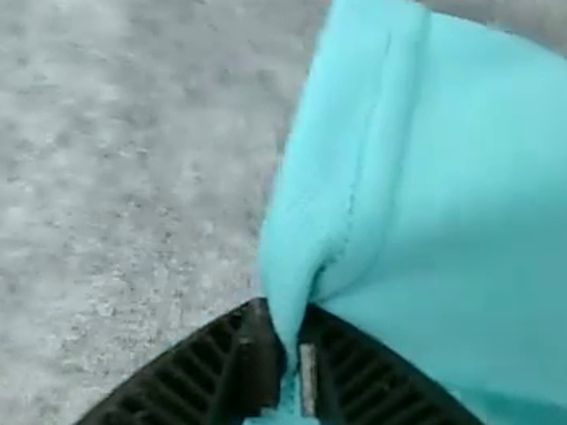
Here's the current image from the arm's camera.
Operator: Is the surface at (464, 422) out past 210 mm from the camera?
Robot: No.
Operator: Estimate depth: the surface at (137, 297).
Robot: Around 169 mm.
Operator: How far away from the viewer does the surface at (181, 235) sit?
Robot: Around 165 mm.
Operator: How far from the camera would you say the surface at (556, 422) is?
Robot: Around 151 mm.
